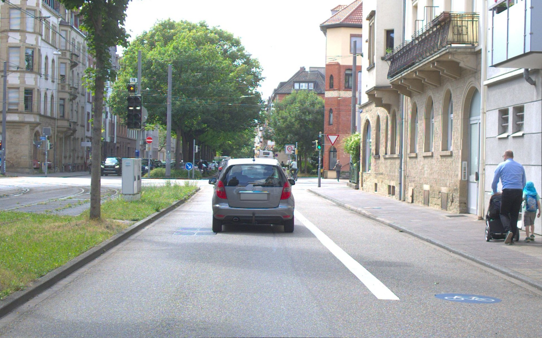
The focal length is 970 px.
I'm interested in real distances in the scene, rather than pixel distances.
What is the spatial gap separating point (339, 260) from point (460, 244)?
434 centimetres

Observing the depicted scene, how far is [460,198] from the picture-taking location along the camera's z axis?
28.8 metres

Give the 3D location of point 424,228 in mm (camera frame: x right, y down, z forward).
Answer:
(3630, 1461, 22592)

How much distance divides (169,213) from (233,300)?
16158 millimetres

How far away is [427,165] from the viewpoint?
34729 millimetres

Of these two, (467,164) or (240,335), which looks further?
(467,164)

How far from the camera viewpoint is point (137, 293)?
1074cm

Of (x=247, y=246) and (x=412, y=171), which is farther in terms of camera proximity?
(x=412, y=171)

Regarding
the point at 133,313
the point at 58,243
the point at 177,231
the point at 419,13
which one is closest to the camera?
the point at 133,313

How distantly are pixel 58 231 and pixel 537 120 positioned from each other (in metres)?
10.5

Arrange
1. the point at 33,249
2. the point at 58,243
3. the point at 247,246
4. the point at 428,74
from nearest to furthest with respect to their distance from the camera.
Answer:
the point at 33,249
the point at 58,243
the point at 247,246
the point at 428,74

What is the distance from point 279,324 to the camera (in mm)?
8714

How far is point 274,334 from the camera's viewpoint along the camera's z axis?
26.8 ft

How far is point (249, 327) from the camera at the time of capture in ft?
28.3

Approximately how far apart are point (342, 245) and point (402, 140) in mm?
24518

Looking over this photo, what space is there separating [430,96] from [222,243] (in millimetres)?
18430

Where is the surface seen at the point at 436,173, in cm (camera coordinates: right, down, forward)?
(568, 28, 3279)

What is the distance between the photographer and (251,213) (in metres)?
19.8

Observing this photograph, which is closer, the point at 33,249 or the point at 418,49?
the point at 33,249

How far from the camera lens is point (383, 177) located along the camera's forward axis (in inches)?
1816

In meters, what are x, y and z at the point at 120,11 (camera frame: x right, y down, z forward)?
(-3.14, -3.25, 20.44)

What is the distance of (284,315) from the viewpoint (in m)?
9.30

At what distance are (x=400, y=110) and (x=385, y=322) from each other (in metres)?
32.8
